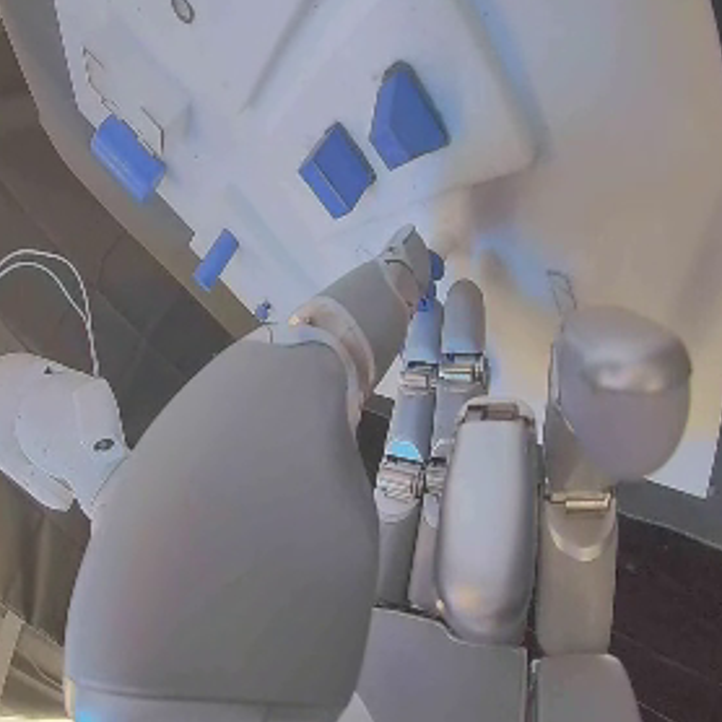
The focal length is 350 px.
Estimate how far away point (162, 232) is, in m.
0.471
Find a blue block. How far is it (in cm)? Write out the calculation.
Location: (406, 125)
Edges: (381, 86), (420, 154)
Size in the image = √((420 - 381)² + (154 - 86)²) = 78 px
True size ≈ 1.9 cm
Depth = focal length · true size / size in the image = 350 · 1.9 / 78 = 8.5 cm
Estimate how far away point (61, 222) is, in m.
1.110
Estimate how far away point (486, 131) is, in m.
0.081
